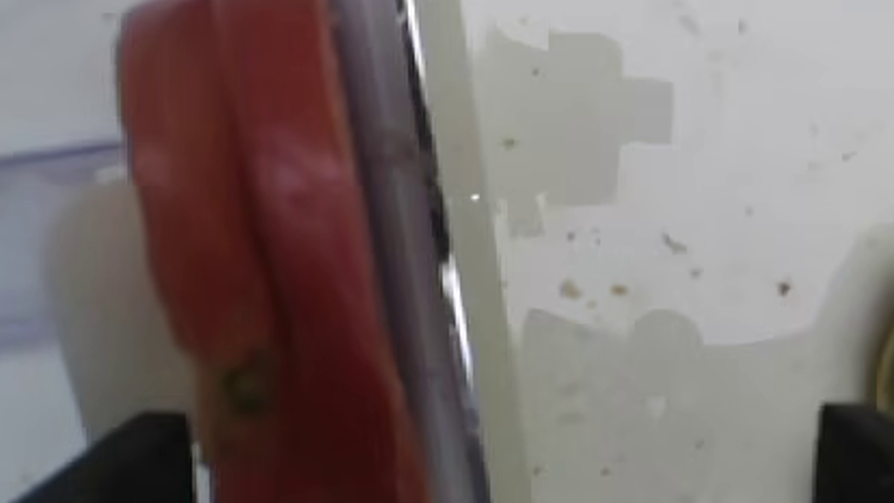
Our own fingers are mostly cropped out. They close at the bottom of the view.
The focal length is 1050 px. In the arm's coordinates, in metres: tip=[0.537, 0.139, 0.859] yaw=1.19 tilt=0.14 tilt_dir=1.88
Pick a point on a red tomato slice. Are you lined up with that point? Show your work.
Red tomato slice: pixel (210, 277)
Going straight down, the gripper lands at: (454, 279)
Offset right in the image ≈ -0.035 m
Offset up in the image ≈ 0.018 m
Image right, in the arm's axes = (cos(yaw), sin(yaw)) = (cos(1.19), sin(1.19)) = (0.372, 0.928)
Image up, in the arm's axes = (-sin(yaw), cos(yaw)) = (-0.928, 0.372)
Move = offset right * image right + offset up * image up = -0.035 * (0.372, 0.928) + 0.018 * (-0.928, 0.372) = (-0.030, -0.026) m
Target = tip + move = (0.537, 0.139) + (-0.030, -0.026) = (0.507, 0.113) m
Length of the move = sqrt((-0.030)^2 + (-0.026)^2) = 0.040 m
Lined up (within 0.02 m)? 0.040 >= 0.02, so no
